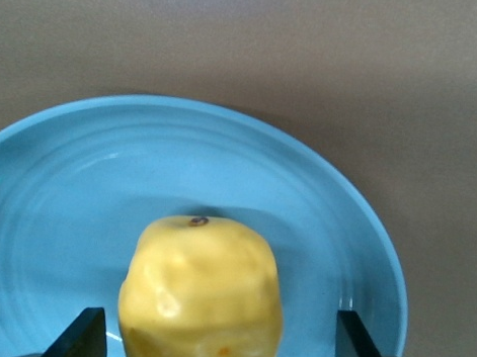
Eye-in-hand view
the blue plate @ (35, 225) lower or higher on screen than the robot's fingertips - higher
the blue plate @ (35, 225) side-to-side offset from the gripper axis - left 79 mm
